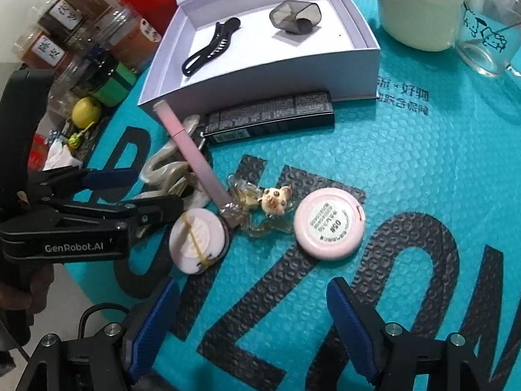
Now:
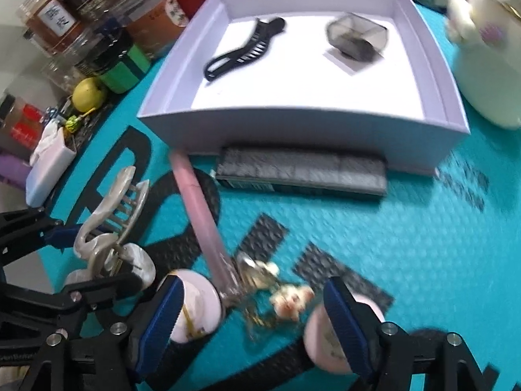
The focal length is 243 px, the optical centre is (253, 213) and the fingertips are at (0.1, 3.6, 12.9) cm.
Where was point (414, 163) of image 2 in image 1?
[354, 91]
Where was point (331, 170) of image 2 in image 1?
[287, 108]
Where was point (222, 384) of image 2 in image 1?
[236, 310]
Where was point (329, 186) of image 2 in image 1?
[288, 117]
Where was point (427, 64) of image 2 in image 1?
[351, 20]
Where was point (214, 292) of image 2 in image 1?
[218, 221]
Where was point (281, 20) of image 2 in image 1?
[235, 19]
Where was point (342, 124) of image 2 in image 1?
[285, 72]
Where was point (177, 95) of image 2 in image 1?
[165, 87]
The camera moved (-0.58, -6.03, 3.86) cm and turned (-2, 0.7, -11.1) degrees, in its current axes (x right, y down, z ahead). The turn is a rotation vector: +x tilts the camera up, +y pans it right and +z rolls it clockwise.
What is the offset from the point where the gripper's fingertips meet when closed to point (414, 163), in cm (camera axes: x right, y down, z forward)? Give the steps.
In image 1: (354, 91)
Lens distortion: too large to triangulate
Depth by eye ≈ 13.6 cm
Right of the camera ≈ 10.9 cm
Down from the camera ≈ -3.4 cm
Offset = (right, down, depth) − fingertips = (10.9, -3.4, 13.6) − (0.1, 3.6, 12.9) = (10.8, -7.0, 0.7) cm
Between the fingers? no
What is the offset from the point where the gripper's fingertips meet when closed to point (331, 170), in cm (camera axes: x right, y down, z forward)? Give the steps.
In image 1: (287, 108)
Lens distortion: too large to triangulate
Depth by eye ≈ 14.5 cm
Right of the camera ≈ 4.9 cm
Down from the camera ≈ -2.7 cm
Offset = (right, down, depth) − fingertips = (4.9, -2.7, 14.5) − (0.1, 3.6, 12.9) = (4.8, -6.3, 1.6) cm
Between the fingers? no
